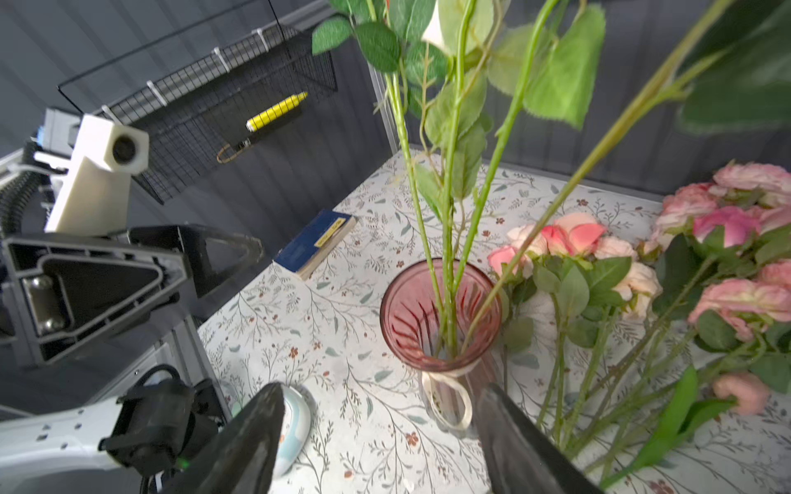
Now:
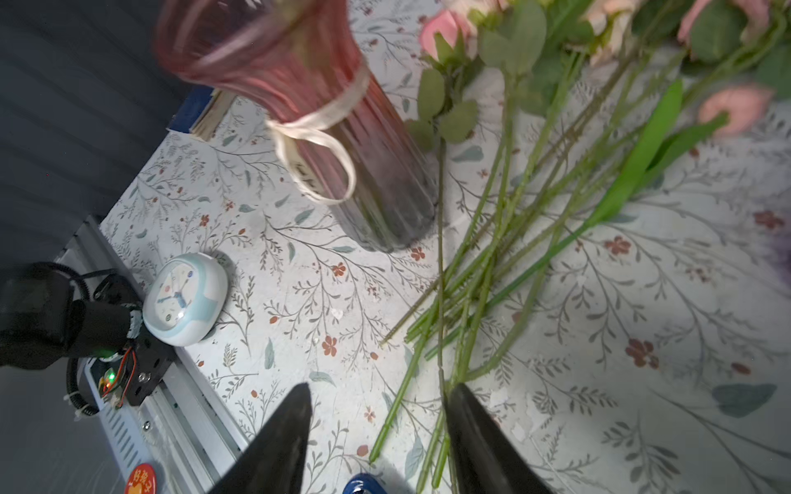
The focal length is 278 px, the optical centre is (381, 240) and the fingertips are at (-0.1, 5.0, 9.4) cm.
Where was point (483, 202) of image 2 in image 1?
[544, 411]
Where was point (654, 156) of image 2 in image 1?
[683, 422]
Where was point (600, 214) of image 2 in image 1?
[646, 459]
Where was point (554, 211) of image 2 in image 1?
[605, 438]
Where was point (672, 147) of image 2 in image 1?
[698, 415]
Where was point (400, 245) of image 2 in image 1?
[472, 435]
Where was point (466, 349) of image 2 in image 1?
out of view
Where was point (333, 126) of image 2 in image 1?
[461, 376]
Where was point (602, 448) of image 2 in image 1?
out of view
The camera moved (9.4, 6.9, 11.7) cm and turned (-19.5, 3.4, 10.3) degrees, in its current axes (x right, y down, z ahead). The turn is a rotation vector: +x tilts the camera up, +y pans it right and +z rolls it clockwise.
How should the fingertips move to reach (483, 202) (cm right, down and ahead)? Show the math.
In image 1: (544, 411)
Lens distortion: small, but non-square pixels can throw off triangulation
Estimated depth ≈ 26.1 cm
Right of the camera ≈ 9.7 cm
Down from the camera ≈ -3.4 cm
Offset = (right, down, depth) − fingertips = (9.7, -3.4, 26.1) − (-0.1, 5.0, 9.4) = (9.8, -8.4, 16.7) cm
Is that point where the fingertips would close? no
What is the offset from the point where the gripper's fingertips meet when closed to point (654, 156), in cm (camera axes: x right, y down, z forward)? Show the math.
In image 1: (683, 422)
Lens distortion: small, but non-square pixels can throw off triangulation
Estimated depth ≈ 20.4 cm
Right of the camera ≈ 20.2 cm
Down from the camera ≈ -5.8 cm
Offset = (right, down, depth) − fingertips = (20.2, -5.8, 20.4) − (-0.1, 5.0, 9.4) = (20.3, -10.8, 11.0) cm
Is that point where the fingertips would close? no
